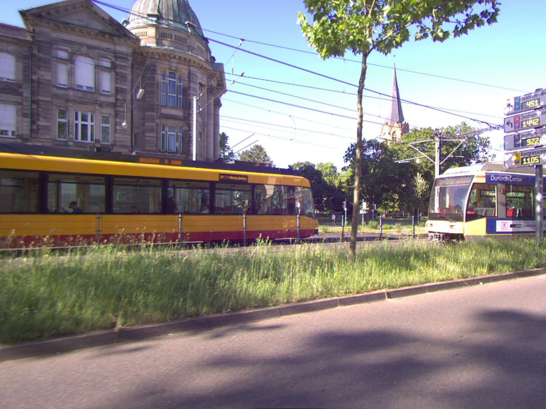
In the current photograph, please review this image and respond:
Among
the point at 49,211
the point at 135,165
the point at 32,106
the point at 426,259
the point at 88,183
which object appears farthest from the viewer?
the point at 32,106

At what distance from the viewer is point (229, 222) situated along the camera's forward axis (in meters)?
13.7

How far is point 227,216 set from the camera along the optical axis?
44.8 ft

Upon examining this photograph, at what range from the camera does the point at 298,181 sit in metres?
15.5

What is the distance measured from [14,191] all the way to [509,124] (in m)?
17.2

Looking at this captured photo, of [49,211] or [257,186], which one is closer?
[49,211]

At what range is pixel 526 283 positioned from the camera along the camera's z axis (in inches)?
251

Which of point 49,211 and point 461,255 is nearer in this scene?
point 461,255

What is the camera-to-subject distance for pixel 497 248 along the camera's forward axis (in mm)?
8863

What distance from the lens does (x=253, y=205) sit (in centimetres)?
1658

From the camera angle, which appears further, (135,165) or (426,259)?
(135,165)

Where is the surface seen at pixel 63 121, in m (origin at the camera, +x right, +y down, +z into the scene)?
(-22.12, -8.45, 37.06)

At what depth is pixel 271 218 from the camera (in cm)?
1460

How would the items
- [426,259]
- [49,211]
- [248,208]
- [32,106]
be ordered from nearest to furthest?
[426,259]
[49,211]
[248,208]
[32,106]

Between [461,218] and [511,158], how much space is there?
2631 millimetres

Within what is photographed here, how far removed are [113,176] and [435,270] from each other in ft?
40.4

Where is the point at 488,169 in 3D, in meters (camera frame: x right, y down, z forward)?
(8.35, -1.29, 12.57)

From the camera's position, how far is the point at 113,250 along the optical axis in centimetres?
624

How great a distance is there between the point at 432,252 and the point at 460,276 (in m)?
1.49

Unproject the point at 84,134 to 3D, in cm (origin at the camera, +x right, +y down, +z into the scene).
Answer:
(-2047, -733, 3788)

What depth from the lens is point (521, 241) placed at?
979 cm

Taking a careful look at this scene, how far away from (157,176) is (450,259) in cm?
1176

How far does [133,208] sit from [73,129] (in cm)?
2392
